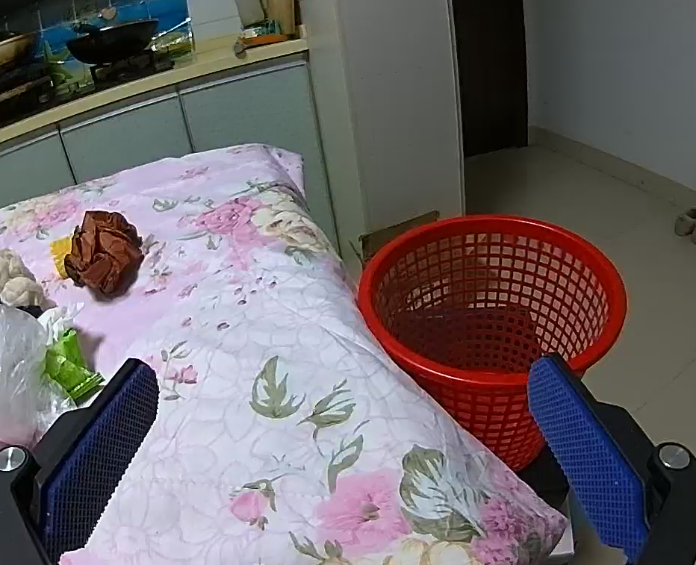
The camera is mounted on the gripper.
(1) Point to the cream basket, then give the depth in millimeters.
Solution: No cream basket visible
(2) How far from the camera would you say the green wrapper is in millimeters? Digits only.
Solution: 256
(3) What depth does the camera see point 401,304 at in millimeters? Digits only.
Solution: 412
(4) Are the camera and the brown wad less than 800 millimetres apart?
Solution: Yes
(5) Report the depth value at point 136,69. (Unit: millimeters) Digits only.
Solution: 1267
(6) Is there an empty red basket in this image?
Solution: Yes
